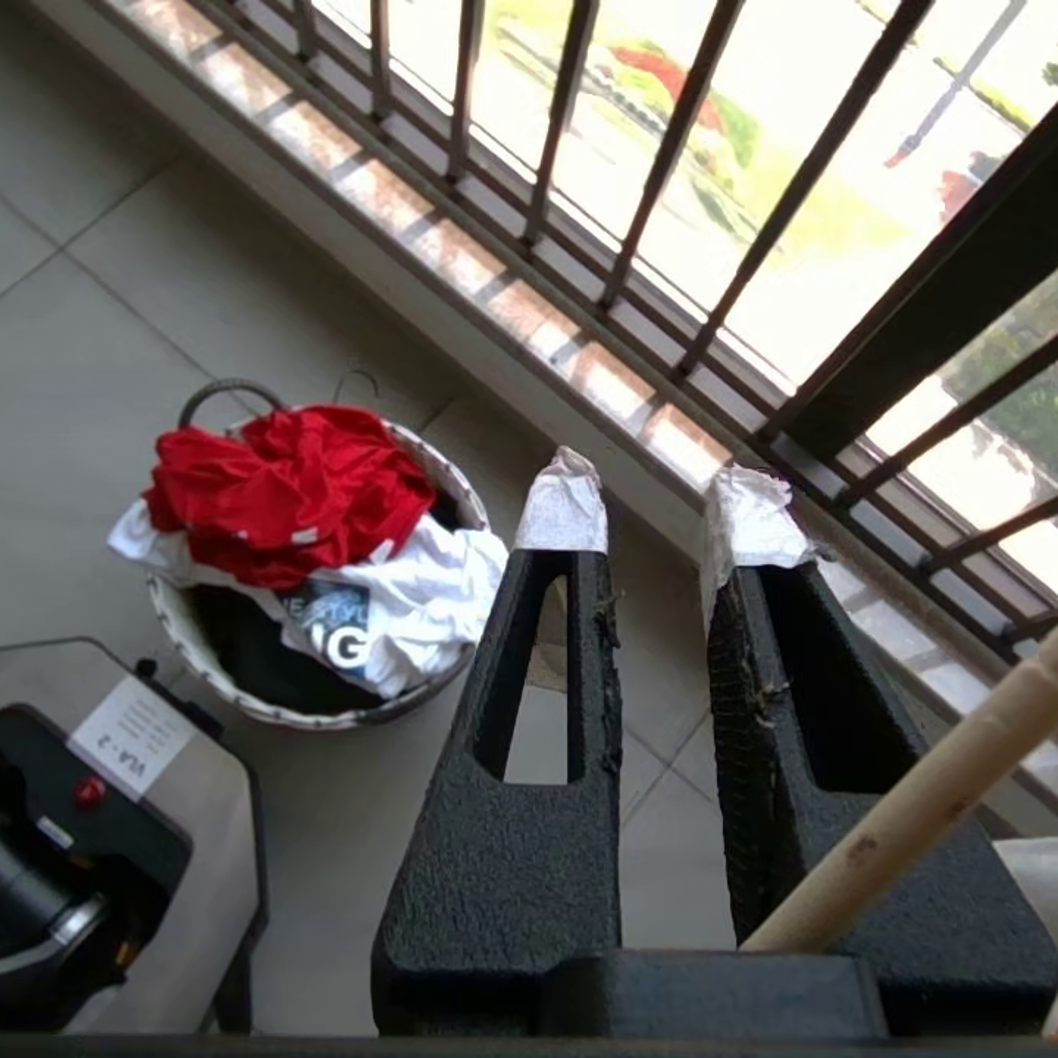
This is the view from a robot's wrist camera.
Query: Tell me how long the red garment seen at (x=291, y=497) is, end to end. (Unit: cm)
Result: 29.2
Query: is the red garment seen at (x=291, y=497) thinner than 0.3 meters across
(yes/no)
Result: Yes.
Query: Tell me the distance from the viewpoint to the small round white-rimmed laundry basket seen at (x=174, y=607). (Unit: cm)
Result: 103.2
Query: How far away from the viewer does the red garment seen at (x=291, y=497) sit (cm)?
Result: 96.1
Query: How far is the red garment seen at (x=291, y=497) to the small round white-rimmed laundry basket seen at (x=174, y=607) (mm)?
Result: 203
